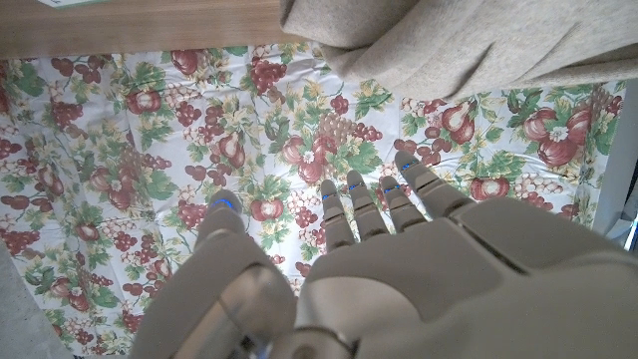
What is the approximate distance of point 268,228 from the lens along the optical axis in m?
0.610

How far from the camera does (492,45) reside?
145mm

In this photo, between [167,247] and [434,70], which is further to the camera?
[167,247]

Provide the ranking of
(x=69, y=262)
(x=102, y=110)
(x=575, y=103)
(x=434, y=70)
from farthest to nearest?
(x=69, y=262) → (x=102, y=110) → (x=575, y=103) → (x=434, y=70)

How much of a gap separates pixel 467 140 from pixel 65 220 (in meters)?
1.128

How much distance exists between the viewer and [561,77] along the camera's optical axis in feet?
0.642

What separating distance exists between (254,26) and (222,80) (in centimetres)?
17.1

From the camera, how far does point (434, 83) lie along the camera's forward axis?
0.677 feet

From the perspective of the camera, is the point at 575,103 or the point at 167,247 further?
the point at 167,247

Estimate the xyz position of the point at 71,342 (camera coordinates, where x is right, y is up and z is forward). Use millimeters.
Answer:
(-833, -468, 736)

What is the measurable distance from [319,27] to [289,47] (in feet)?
1.148

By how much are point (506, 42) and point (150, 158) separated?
2.398 feet

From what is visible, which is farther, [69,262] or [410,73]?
[69,262]

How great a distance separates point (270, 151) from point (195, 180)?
223mm

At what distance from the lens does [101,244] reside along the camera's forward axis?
2.136 ft

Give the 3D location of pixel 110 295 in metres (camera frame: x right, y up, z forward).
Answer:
(-0.654, -0.301, 0.686)

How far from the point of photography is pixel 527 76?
6.97 inches

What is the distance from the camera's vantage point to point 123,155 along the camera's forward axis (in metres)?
0.594

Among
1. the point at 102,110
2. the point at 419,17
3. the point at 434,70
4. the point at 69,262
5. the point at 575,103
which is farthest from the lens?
the point at 69,262

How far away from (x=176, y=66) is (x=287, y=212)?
0.437m

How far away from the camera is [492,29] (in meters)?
0.128

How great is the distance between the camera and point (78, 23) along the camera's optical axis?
386 mm

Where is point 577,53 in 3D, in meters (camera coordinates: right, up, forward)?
(0.175, 0.086, 0.149)
